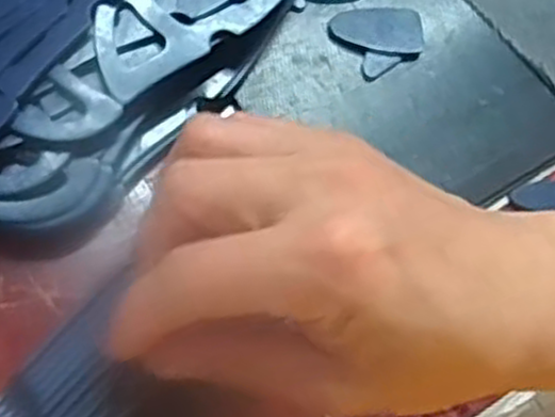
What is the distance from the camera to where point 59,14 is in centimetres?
33.8

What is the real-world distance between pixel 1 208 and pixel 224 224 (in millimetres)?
155

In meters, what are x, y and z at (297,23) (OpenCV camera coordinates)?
(0.009, -0.095, 0.406)

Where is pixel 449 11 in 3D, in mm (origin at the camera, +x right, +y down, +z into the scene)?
(86, -104, 427)

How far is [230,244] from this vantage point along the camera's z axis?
0.654 ft

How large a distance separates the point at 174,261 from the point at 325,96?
0.693 feet

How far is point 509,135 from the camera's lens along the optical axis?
0.407 meters

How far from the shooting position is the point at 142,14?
13.72 inches

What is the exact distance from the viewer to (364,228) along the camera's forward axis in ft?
0.661

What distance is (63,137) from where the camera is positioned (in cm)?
32.8

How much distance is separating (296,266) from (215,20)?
0.194m

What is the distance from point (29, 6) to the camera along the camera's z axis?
0.337m

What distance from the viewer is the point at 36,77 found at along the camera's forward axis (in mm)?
332

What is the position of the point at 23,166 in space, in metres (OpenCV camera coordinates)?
(-0.111, -0.017, 0.328)

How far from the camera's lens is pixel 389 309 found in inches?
7.90
